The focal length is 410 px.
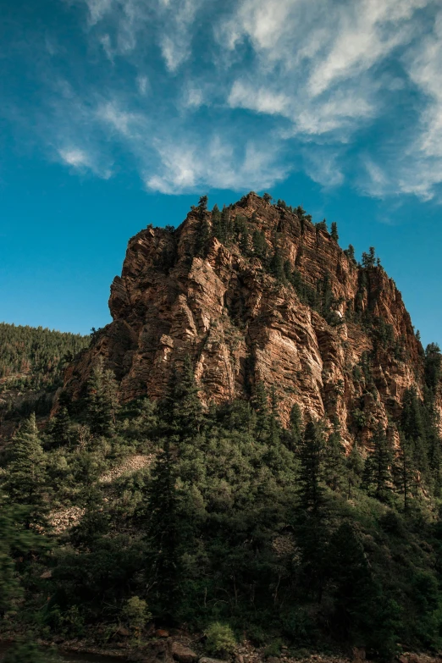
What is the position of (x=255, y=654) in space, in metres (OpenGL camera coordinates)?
(2.25, -21.15, -27.03)

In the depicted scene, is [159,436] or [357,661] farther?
[159,436]

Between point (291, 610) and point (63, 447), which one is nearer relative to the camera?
point (291, 610)

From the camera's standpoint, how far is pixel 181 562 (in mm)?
30281

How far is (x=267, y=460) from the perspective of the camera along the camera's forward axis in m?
52.1

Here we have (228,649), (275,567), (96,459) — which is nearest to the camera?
(228,649)

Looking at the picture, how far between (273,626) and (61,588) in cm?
1541

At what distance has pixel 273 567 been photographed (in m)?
32.6

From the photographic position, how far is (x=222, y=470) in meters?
47.3

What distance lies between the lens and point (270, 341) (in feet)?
232

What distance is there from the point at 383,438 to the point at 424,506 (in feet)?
35.3

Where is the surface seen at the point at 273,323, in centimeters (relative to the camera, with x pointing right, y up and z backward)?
(935, 150, -7288)

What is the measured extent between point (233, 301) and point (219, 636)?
5658cm

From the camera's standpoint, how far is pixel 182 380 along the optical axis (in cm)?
5816

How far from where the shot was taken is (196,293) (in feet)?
230

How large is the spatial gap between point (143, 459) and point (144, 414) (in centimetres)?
828

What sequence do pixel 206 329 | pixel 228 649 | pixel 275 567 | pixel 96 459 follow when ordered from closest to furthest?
1. pixel 228 649
2. pixel 275 567
3. pixel 96 459
4. pixel 206 329

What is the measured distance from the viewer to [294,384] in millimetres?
70062

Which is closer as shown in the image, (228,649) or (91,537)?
(228,649)

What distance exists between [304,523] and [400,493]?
3053cm

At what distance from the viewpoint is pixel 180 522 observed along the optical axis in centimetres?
3331

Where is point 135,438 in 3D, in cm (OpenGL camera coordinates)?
(-1113, -1381, -5338)

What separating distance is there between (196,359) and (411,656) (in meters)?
42.8
